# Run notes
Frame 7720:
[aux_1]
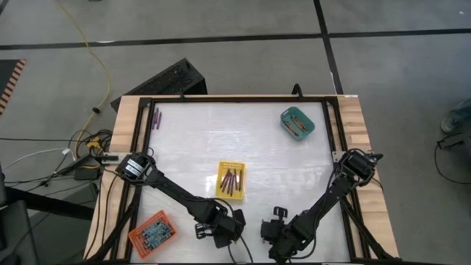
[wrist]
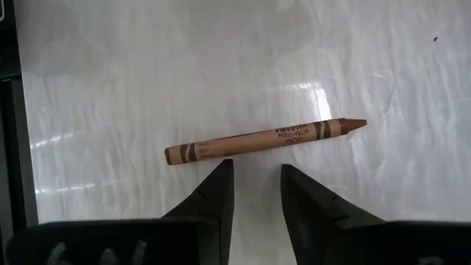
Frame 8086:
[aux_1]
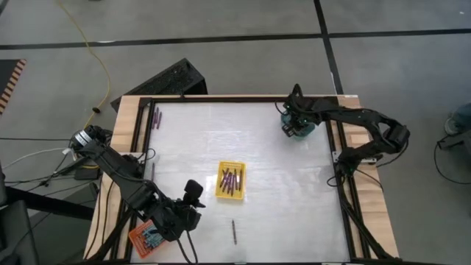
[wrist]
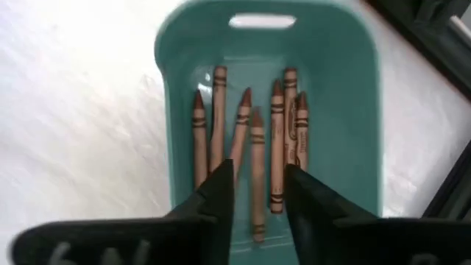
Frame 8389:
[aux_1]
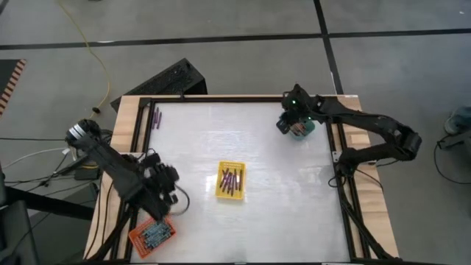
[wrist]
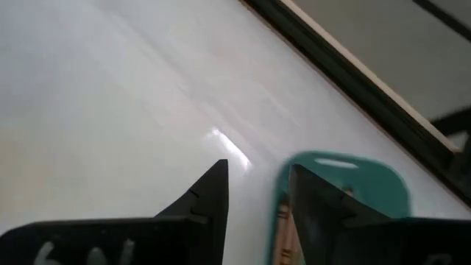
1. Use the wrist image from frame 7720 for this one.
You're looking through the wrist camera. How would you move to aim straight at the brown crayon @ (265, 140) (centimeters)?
0.1 centimeters right / 1.5 centimeters up
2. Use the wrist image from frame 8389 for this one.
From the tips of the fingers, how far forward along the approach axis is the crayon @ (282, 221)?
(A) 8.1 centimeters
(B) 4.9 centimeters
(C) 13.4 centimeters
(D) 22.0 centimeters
A
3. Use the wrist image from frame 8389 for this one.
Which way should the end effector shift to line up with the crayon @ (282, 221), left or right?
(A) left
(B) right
B
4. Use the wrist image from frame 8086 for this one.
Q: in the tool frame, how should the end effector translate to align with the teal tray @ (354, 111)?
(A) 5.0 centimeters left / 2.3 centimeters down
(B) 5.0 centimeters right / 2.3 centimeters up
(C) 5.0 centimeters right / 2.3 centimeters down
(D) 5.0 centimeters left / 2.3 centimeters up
B
